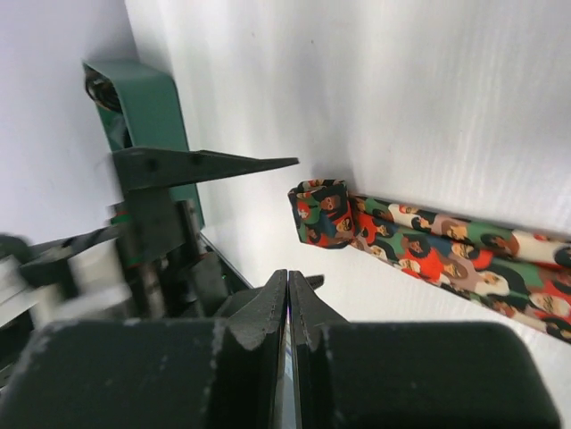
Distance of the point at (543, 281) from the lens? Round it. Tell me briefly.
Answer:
Close to 7 inches.
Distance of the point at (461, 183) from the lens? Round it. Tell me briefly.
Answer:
Close to 8 inches.
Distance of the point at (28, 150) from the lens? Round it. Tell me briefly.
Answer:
Close to 25 inches.
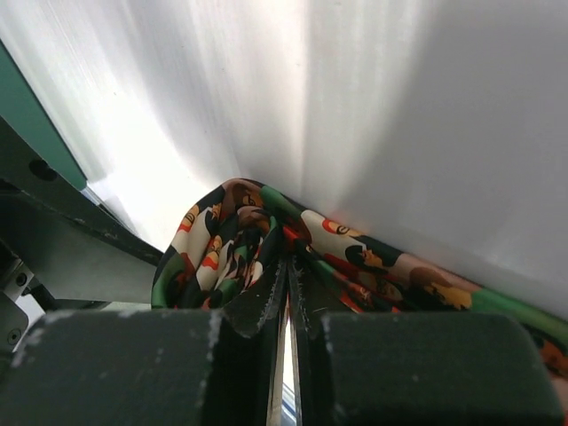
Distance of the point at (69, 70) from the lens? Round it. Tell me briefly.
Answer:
Close to 10 inches.
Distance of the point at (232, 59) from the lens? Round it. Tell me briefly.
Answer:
Close to 5 inches.
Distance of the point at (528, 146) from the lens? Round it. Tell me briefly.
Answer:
Close to 3 inches.
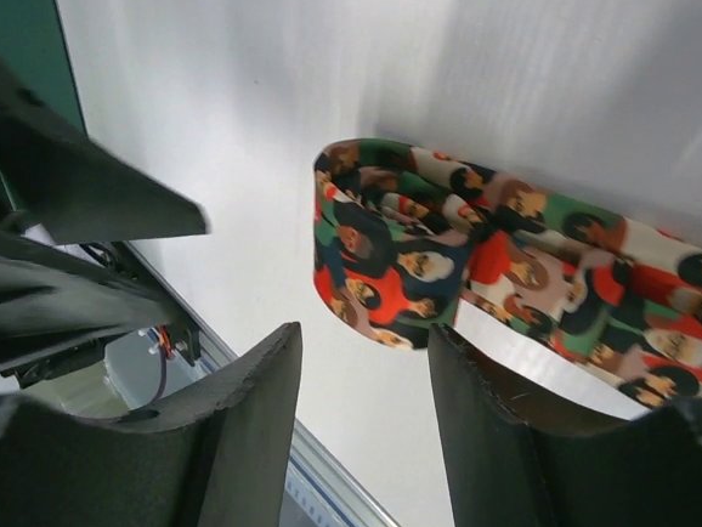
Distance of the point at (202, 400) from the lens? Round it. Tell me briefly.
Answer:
Close to 3 inches.
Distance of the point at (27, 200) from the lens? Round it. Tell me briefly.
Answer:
Close to 8 inches.
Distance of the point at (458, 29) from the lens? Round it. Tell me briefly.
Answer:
Close to 7 inches.
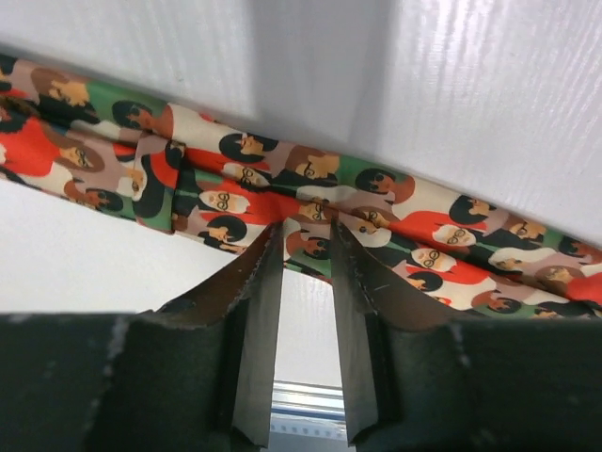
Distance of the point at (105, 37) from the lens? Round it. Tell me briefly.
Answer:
Close to 5 inches.
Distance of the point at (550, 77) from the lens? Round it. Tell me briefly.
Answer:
Close to 4 inches.
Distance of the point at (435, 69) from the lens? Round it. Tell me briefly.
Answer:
Close to 5 inches.
